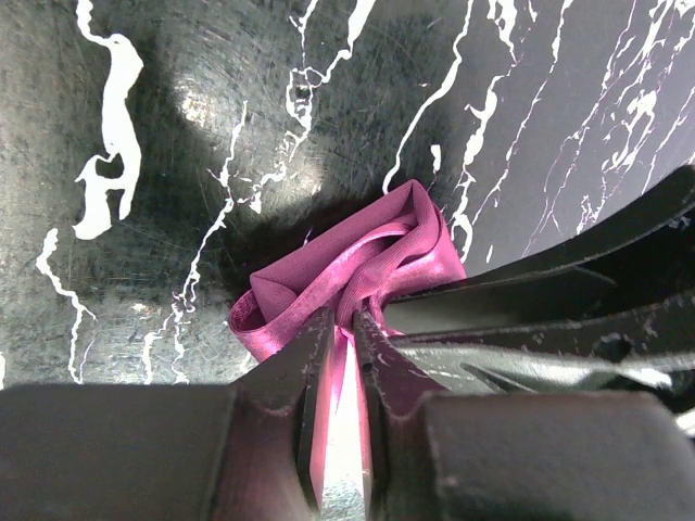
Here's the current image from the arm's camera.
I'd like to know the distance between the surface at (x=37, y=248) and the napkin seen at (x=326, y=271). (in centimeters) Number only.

8.1

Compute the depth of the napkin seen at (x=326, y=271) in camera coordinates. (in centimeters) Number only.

14.1

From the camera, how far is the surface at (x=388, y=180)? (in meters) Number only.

0.158

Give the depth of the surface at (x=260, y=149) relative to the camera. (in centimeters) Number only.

12.8

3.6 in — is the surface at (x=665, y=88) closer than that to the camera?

no

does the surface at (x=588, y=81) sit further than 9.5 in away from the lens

no

